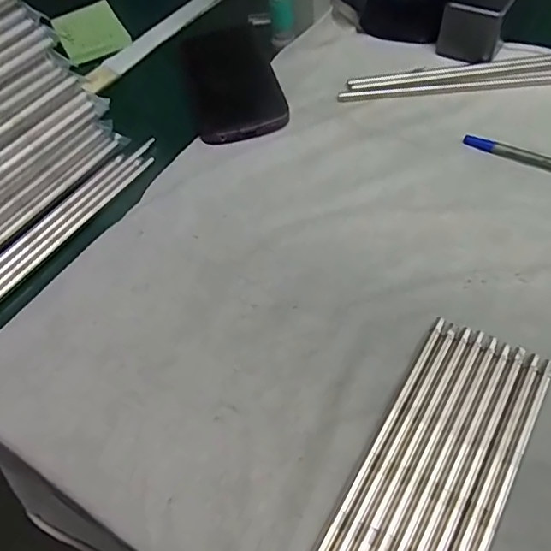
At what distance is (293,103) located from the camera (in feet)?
1.582

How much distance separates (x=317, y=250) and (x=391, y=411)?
128 millimetres

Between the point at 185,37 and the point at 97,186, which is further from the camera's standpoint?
the point at 185,37

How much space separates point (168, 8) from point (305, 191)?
338 mm

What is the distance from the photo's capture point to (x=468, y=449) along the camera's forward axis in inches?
11.30

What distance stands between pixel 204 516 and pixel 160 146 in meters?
0.308

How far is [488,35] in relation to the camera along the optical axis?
484mm

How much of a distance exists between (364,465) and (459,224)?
0.189 meters

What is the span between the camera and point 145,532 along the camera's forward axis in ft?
0.909

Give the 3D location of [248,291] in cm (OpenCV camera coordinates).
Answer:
(-1.8, 1.1, 37.0)

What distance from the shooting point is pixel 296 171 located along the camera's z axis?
0.432m

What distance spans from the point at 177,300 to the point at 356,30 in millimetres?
356

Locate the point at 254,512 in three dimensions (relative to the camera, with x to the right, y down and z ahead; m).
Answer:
(-0.011, 0.121, 0.279)

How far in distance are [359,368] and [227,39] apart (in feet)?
1.301

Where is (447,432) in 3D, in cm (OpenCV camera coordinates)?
(9.2, 8.5, 29.4)

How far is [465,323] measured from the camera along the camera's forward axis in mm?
336

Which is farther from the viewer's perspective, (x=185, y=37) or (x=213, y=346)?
(x=185, y=37)

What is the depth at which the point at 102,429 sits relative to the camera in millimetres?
314

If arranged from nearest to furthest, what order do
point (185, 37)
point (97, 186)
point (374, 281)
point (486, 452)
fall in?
point (486, 452) → point (374, 281) → point (97, 186) → point (185, 37)

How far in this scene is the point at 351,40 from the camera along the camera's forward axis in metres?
0.537

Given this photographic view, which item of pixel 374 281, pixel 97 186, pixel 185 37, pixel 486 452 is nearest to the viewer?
pixel 486 452

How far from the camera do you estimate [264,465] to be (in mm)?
294

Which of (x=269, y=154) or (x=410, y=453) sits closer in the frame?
(x=410, y=453)
